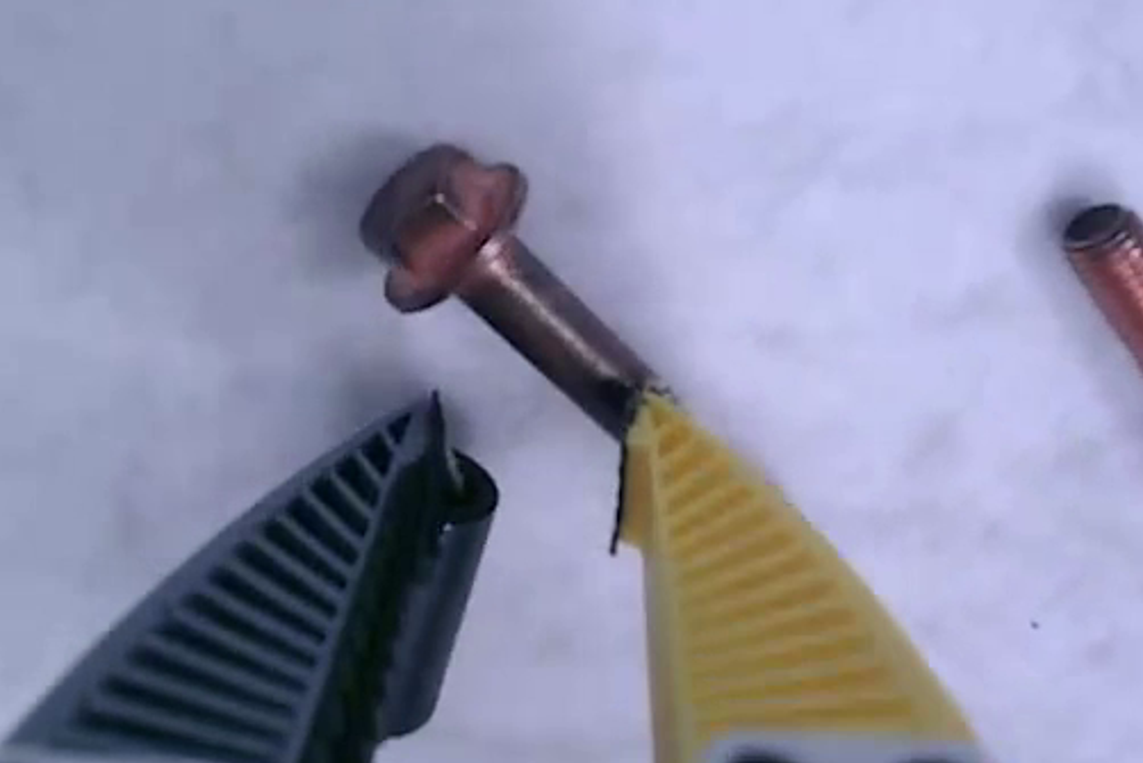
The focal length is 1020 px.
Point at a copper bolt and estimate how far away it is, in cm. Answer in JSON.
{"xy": [442, 219], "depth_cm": 11.0}
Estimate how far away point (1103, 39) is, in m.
0.112
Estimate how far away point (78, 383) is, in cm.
12.3
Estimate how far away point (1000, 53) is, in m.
0.112
